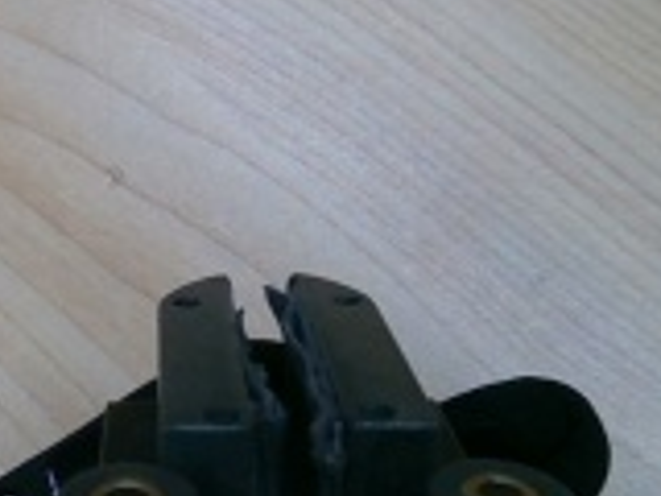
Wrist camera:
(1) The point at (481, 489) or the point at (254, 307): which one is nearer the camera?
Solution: The point at (481, 489)
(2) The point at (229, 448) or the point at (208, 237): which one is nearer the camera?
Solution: The point at (229, 448)
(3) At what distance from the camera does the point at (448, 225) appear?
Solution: Approx. 16.5 cm
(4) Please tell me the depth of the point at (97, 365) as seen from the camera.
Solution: Approx. 15.1 cm
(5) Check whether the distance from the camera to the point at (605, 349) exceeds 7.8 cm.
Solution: Yes
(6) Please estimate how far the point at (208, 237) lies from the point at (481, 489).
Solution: Approx. 9.5 cm
